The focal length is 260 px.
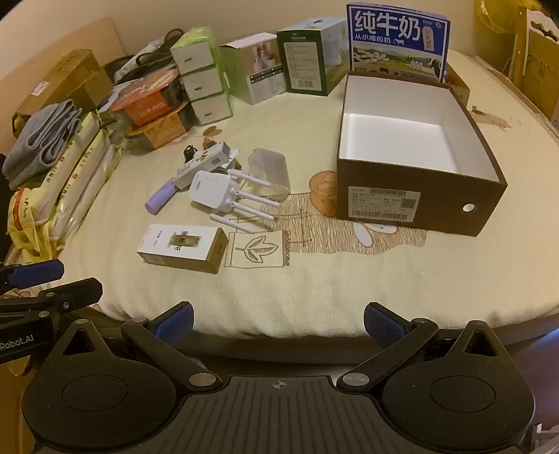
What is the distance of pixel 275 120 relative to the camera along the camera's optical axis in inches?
23.73

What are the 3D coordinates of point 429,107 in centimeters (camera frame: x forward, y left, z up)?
(47.9, -35.5, 31.8)

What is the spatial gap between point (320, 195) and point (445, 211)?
0.208 meters

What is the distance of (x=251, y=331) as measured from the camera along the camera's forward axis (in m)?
0.340

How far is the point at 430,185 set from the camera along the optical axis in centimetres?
29.1

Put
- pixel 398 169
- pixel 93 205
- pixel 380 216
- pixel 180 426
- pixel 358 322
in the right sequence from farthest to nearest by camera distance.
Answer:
1. pixel 93 205
2. pixel 380 216
3. pixel 358 322
4. pixel 398 169
5. pixel 180 426

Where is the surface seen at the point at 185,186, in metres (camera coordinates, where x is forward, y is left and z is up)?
(0.493, 0.187, 0.112)

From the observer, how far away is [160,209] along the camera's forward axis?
1.610ft

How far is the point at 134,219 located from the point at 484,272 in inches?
25.66

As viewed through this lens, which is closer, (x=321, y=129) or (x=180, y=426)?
(x=180, y=426)

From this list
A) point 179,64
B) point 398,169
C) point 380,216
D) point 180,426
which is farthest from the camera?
point 179,64

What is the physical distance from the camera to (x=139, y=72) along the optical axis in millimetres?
822

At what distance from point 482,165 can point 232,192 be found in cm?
42.0

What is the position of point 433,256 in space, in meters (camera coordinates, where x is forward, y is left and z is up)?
(0.337, -0.228, -0.021)

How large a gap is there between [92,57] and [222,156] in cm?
92.0

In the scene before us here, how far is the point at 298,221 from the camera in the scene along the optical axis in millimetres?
413

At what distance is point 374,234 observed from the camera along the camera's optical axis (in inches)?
14.77

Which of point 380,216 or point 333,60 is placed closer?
point 380,216

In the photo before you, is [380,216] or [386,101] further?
[386,101]

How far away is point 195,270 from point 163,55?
1.026 metres

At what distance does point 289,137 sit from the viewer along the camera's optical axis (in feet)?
1.800

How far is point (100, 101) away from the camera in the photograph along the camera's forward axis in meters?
0.646

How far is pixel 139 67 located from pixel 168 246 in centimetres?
97.0
